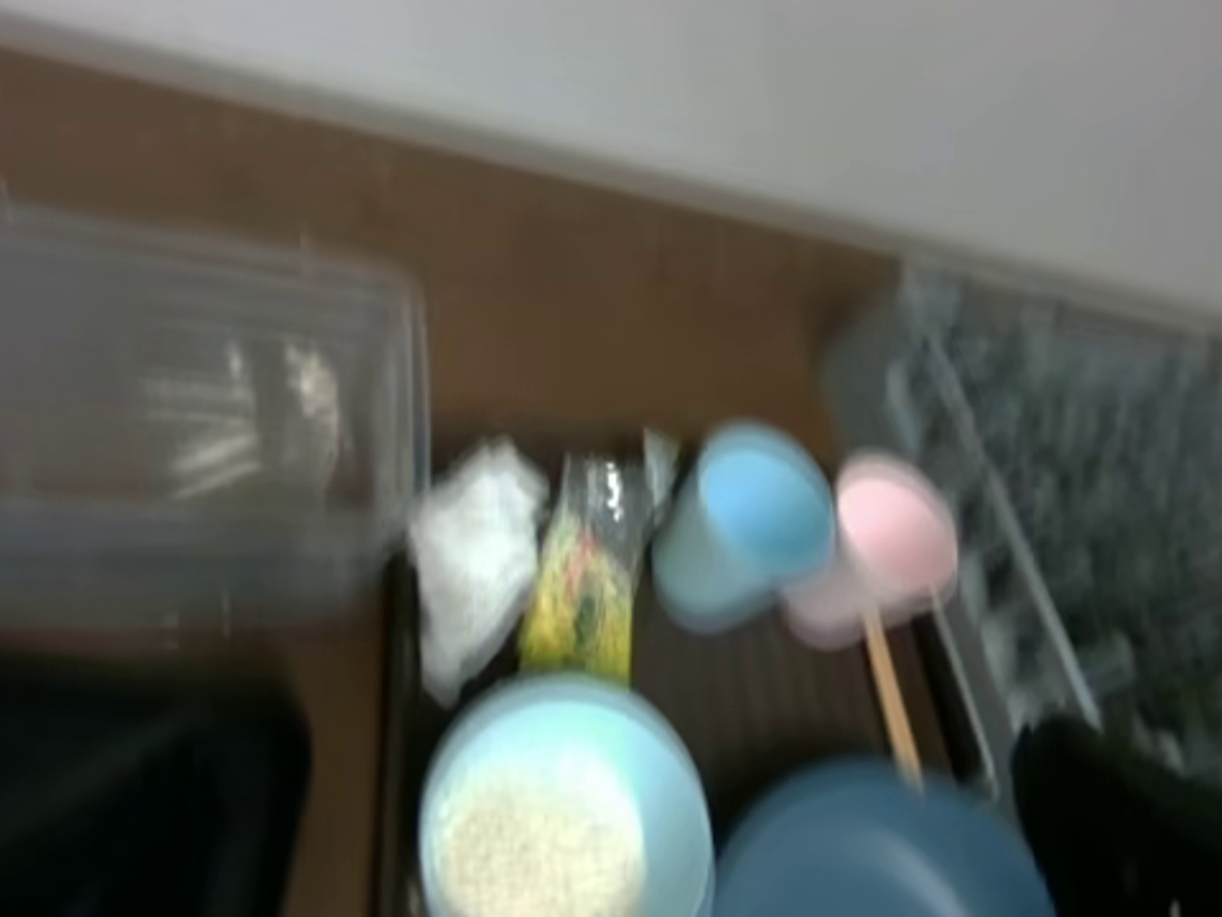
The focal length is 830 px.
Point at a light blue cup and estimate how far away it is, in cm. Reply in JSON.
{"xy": [714, 559], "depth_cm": 39.7}
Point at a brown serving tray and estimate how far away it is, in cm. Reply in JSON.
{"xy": [770, 709], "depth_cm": 44.0}
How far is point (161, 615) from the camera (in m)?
0.352
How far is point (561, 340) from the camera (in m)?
0.529
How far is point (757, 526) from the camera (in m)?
0.446
